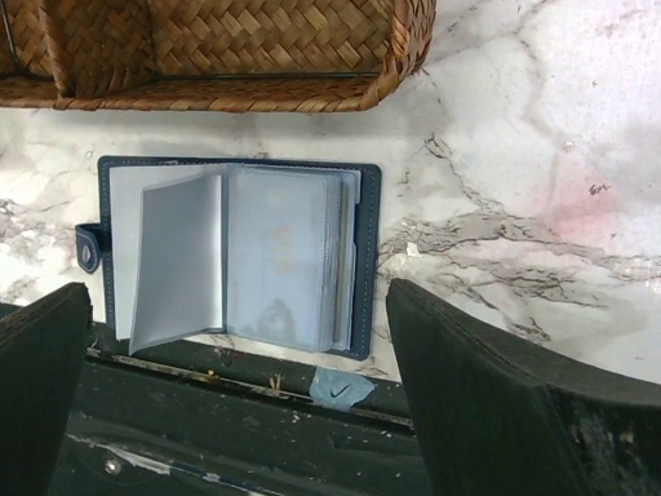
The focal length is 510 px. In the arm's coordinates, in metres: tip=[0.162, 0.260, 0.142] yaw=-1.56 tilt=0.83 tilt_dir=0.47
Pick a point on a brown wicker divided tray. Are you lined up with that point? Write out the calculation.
Brown wicker divided tray: pixel (149, 12)
Where the gripper would land, going straight down: (346, 235)
Error right in the image: about -0.112 m
Error up in the image: about 0.119 m
Image right, in the arm's axes = (cos(yaw), sin(yaw)) = (cos(-1.56), sin(-1.56)) = (0.011, -1.000)
Image up, in the arm's axes = (-sin(yaw), cos(yaw)) = (1.000, 0.011)
Move = error right * image right + error up * image up = -0.112 * (0.011, -1.000) + 0.119 * (1.000, 0.011) = (0.118, 0.113) m
Target = tip + move = (0.162, 0.260) + (0.118, 0.113) = (0.280, 0.373) m
Distance to move = sqrt(0.118^2 + 0.113^2) = 0.163 m
Lined up (within 0.02 m)? 0.163 >= 0.02, so no
